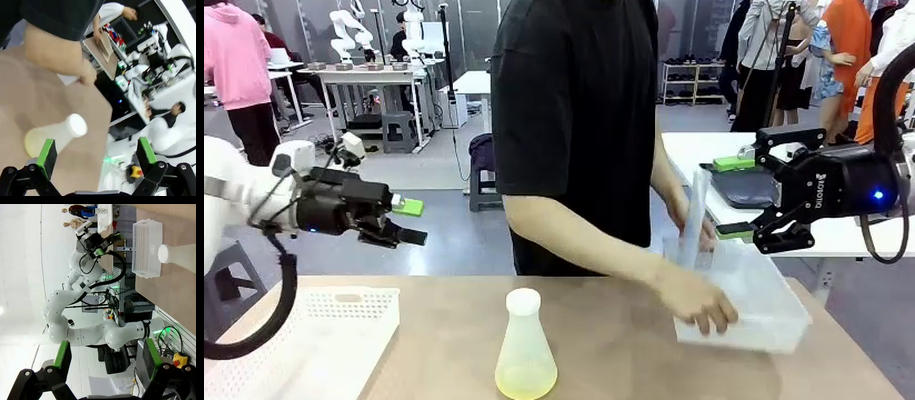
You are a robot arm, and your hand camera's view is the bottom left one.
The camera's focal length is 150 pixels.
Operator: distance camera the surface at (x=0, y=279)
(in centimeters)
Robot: Approximately 393 cm.
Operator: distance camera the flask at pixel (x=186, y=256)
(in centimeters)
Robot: Approximately 34 cm.
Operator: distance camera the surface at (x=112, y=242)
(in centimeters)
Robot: Approximately 54 cm.
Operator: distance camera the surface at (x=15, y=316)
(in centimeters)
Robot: Approximately 432 cm.
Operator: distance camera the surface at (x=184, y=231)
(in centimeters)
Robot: Approximately 45 cm.
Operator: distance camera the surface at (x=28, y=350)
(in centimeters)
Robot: Approximately 299 cm.
